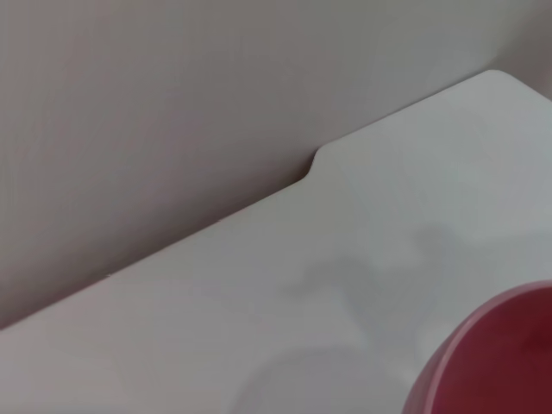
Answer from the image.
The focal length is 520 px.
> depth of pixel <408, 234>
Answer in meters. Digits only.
0.459
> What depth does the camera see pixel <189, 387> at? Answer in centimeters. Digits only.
32.5
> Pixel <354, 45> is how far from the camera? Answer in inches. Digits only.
17.5
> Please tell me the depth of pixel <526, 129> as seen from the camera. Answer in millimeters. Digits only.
629
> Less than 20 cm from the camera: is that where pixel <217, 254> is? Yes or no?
no
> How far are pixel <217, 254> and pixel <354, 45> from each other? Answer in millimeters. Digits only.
209
